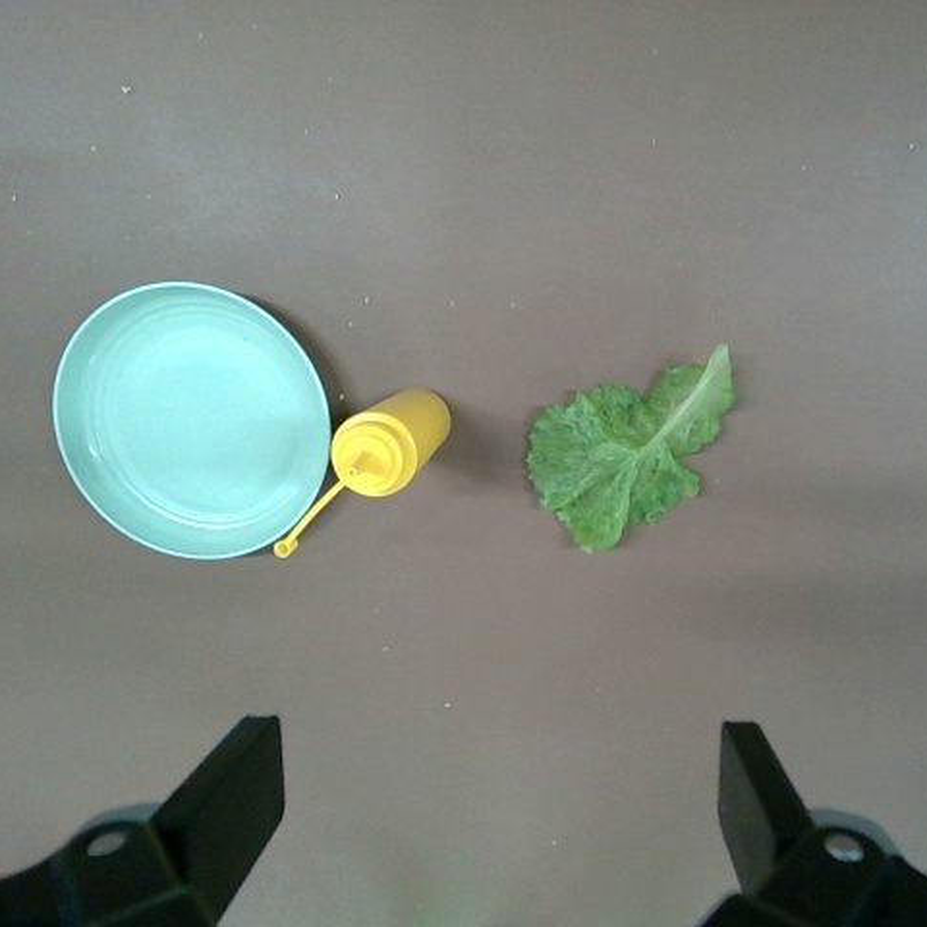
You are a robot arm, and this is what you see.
Prompt: How much further along its pointing direction must the tool tip go to reach the level of the green lettuce leaf?
Response: 14.8 inches.

Prompt: how far is the yellow squeeze bottle away from the gripper tips
Response: 10.1 inches.

Prompt: To aim straight at the green lettuce leaf, how far up or down in the gripper frame should the gripper travel?
Response: Up: 0.6 inches.

Prompt: Quick one: lateral offset from the jaws to the green lettuce leaf?
Response: Right: 1.9 inches.

